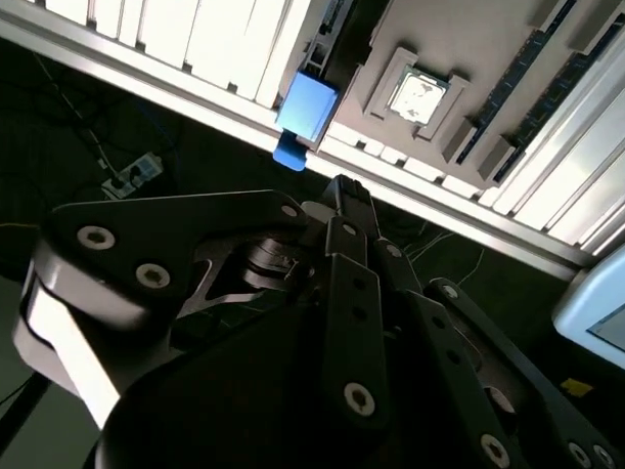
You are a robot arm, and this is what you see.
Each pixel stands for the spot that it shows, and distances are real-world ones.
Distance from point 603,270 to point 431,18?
0.275 metres.

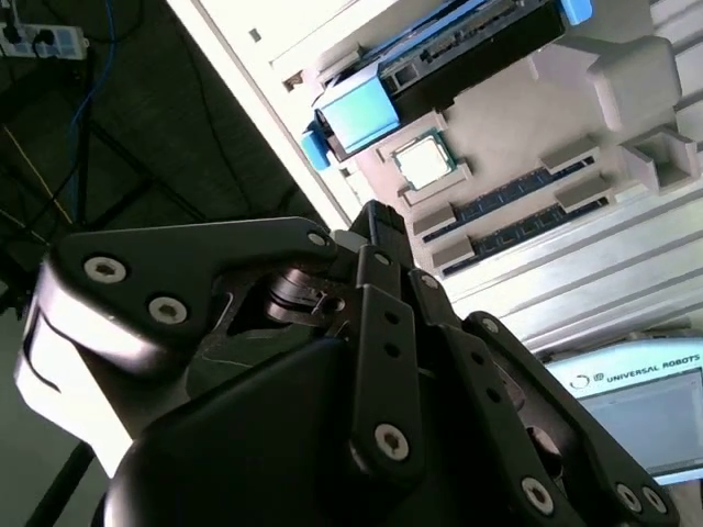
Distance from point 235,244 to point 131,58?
1.232 metres.

